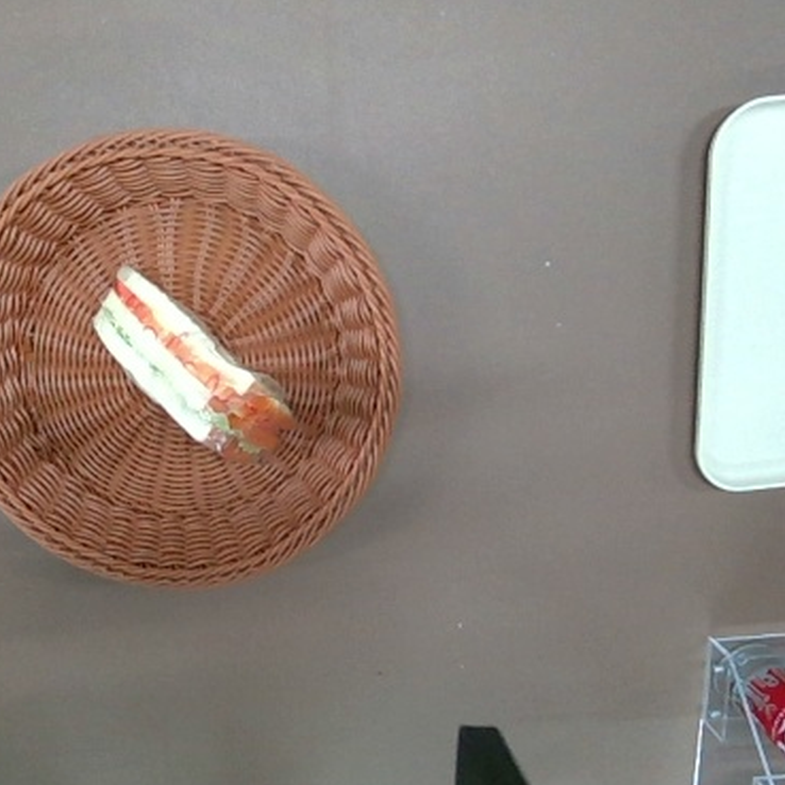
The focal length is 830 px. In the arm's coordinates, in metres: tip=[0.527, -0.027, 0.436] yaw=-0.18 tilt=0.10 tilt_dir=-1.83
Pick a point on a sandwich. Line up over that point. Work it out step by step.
Sandwich: at (192, 364)
Spot straight below the gripper: (262, 415)
Gap right in the image ≈ -0.040 m
Gap up in the image ≈ 0.029 m
Image right, in the arm's axes = (cos(yaw), sin(yaw)) = (cos(-0.18), sin(-0.18)) = (0.984, -0.179)
Image up, in the arm's axes = (-sin(yaw), cos(yaw)) = (0.179, 0.984)
Move = gap right · image right + gap up · image up = -0.040 · (0.984, -0.179) + 0.029 · (0.179, 0.984) = (-0.034, 0.036) m
Target = tip + move = (0.527, -0.027) + (-0.034, 0.036) = (0.493, 0.009) m
Length of the move = √((-0.034)² + 0.036²) = 0.050 m
Lined up to begin with (within 0.02 m)? 0.050 ≥ 0.02, so no
